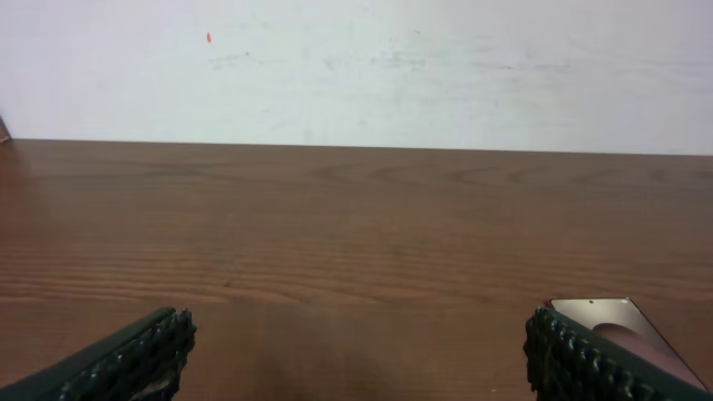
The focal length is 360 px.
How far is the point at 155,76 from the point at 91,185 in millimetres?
191

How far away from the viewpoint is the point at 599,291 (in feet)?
1.132

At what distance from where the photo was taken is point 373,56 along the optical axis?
0.545 m

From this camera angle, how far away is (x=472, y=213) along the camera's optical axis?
455mm

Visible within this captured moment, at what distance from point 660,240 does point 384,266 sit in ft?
1.098

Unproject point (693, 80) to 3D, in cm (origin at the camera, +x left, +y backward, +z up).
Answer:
(-53.8, -57.8, 19.4)

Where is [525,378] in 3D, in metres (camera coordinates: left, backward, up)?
(-0.122, -0.264, -0.130)

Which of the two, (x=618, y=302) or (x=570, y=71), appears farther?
(x=570, y=71)

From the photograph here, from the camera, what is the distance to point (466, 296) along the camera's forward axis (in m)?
0.331

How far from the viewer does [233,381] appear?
25.3 centimetres

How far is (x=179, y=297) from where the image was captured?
0.315 m

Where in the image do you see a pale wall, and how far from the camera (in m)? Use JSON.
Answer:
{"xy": [357, 67], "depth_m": 0.553}

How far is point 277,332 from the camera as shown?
0.951 feet

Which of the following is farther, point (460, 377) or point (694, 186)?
point (694, 186)

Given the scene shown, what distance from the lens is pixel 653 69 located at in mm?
568

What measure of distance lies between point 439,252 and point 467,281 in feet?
0.155

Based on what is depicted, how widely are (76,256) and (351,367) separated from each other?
11.68 inches

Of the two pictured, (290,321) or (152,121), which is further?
(152,121)

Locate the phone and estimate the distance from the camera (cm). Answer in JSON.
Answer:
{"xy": [618, 321], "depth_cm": 30.2}
